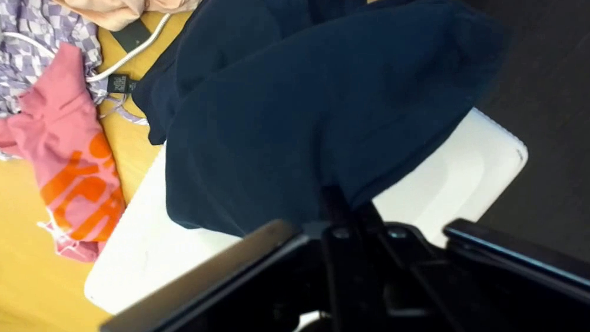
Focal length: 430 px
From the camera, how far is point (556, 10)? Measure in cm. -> 119.5 cm
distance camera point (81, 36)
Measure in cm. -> 49.3 cm
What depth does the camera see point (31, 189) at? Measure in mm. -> 558 mm
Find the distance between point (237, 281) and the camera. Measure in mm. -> 104 mm
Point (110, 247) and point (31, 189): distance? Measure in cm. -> 22.8 cm
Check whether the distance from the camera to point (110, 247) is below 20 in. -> yes
